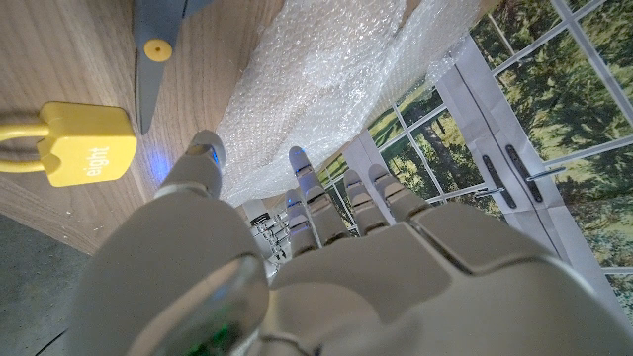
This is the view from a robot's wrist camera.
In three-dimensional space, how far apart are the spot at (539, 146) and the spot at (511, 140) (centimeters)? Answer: Roughly 4.3 cm.
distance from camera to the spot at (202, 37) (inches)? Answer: Roughly 6.8 in.
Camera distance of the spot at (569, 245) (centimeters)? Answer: Roughly 43.3 cm.
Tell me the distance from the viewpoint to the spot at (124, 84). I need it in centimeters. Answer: Roughly 17.1 cm.
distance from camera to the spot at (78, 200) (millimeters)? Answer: Roughly 256 mm.
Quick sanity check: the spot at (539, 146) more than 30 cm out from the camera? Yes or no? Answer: Yes.
